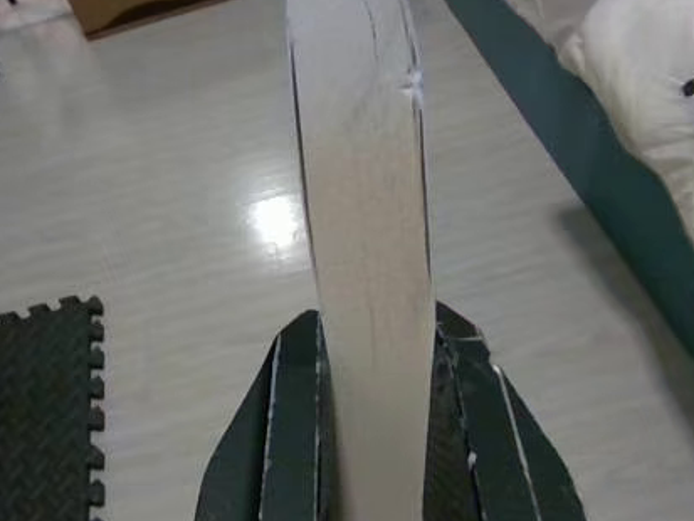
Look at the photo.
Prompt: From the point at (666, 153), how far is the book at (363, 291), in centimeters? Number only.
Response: 68

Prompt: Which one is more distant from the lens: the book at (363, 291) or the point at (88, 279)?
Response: point at (88, 279)

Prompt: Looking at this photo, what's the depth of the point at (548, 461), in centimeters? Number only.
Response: 7

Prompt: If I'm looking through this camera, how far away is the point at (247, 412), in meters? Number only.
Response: 0.08

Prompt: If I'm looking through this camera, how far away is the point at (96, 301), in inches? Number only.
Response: 43

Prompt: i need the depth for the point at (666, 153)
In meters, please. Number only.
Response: 0.68

